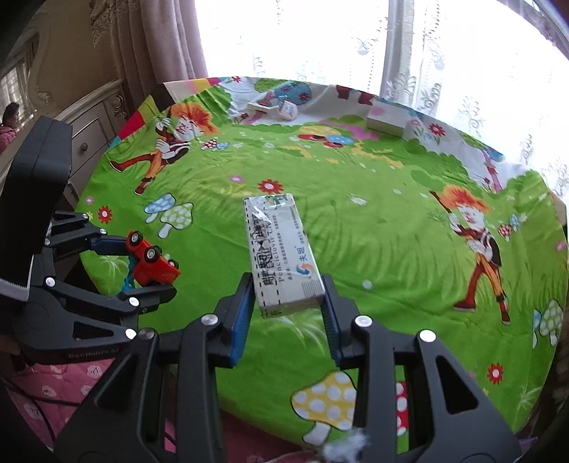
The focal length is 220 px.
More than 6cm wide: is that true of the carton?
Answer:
No.
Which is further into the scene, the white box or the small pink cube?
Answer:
The small pink cube.
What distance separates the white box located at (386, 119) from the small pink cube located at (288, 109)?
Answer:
23.5cm.
